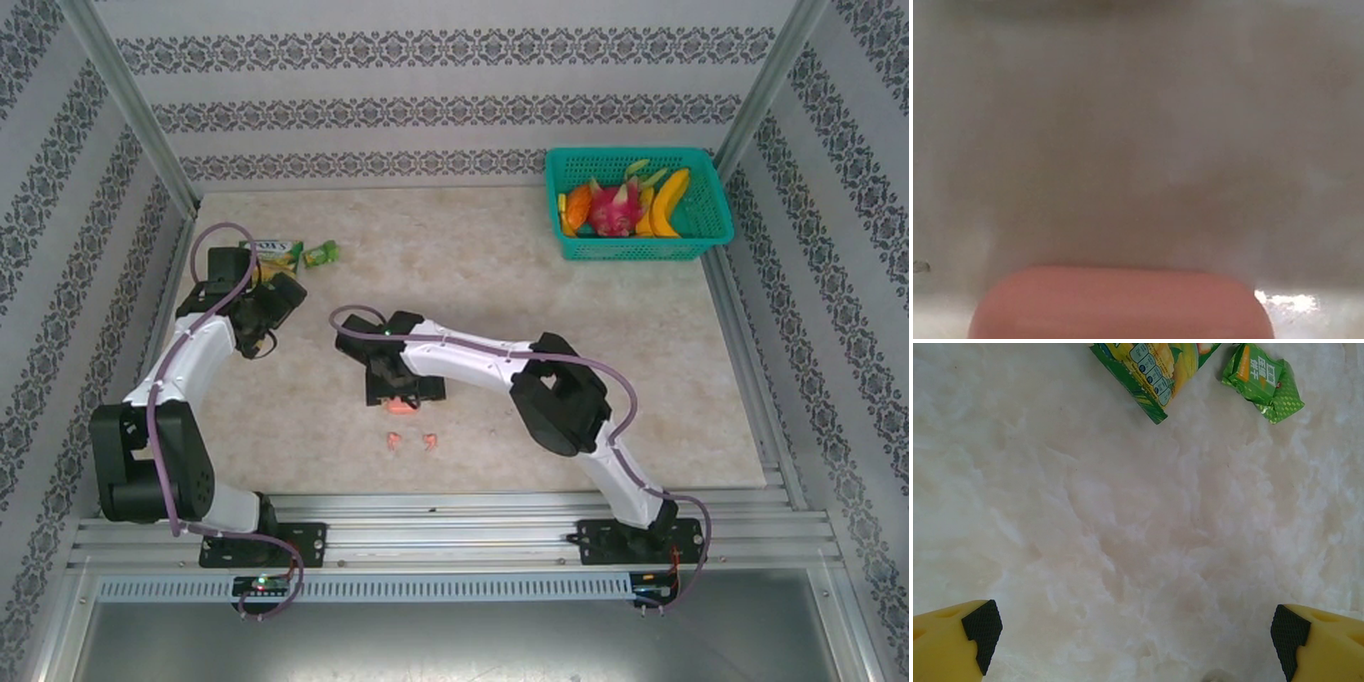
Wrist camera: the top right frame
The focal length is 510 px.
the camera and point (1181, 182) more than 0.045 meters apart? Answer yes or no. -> yes
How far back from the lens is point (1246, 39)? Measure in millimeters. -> 95 millimeters
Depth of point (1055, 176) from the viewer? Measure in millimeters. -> 103 millimeters
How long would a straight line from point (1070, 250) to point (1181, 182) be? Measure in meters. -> 0.028 meters
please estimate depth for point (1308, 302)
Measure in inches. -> 4.3 inches
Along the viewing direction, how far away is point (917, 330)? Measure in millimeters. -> 114 millimeters
